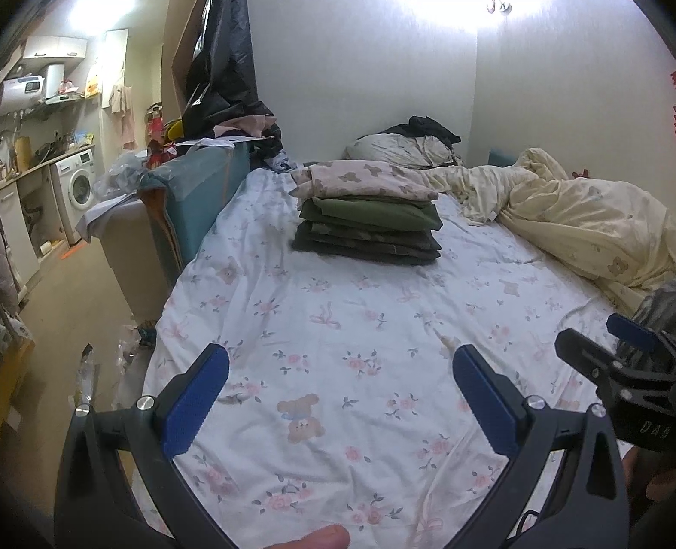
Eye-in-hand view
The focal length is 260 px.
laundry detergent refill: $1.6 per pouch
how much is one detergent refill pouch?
$1.6
For this image, determine the depth of the bed at (339, 338). In centimeters, please.
38.9 cm.
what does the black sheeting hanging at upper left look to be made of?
thin plastic
Could you estimate how far point (548, 199) is from the camera (centimeters)?
59.0 cm.
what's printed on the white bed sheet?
pink flowers and teddy bears
How far is point (436, 457) located from point (548, 199) (centimeters)?
77.1 cm.
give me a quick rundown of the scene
A gripper is facing a bed with a white printed sheet, with a stack of folded cloth on it and rumpled cream bedding along the right side. On the left, a narrow, cluttered area has a front-loading washing machine under a counter. Part of a finger shows at the bottom edge.
How far is the bed at (339, 338) located from point (358, 309) (centimeters)?
7.9 cm.
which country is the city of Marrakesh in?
Marrakesh is in Morocco.
